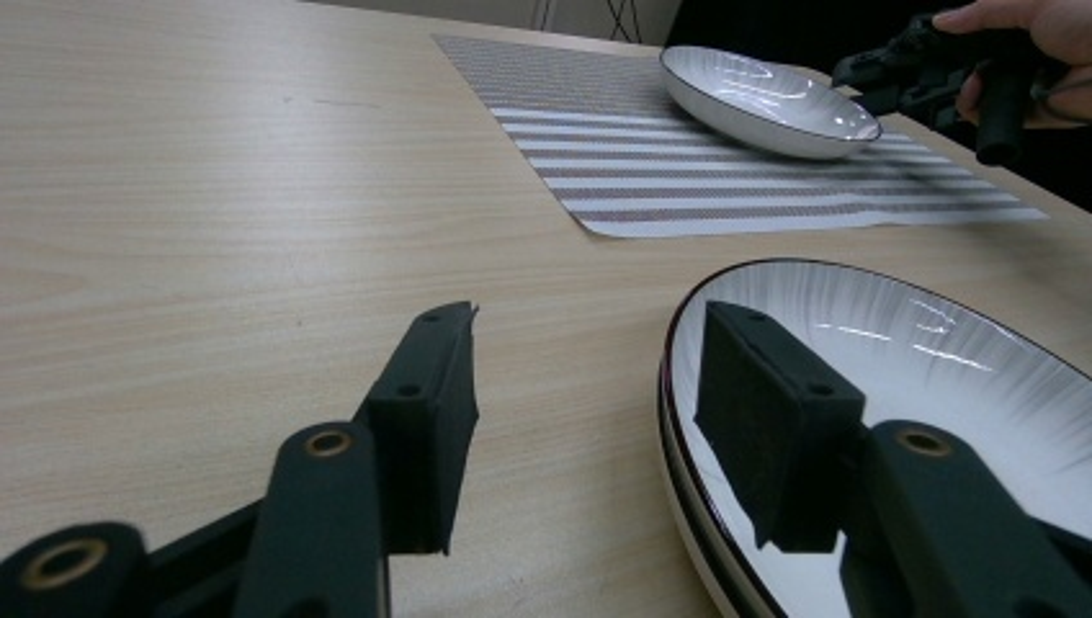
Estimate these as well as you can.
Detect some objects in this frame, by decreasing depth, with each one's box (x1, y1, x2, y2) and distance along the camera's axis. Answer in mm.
- white plate: [659, 46, 881, 160]; 500 mm
- striped placemat: [435, 36, 1046, 237]; 377 mm
- white plate: [659, 260, 1092, 618]; 220 mm

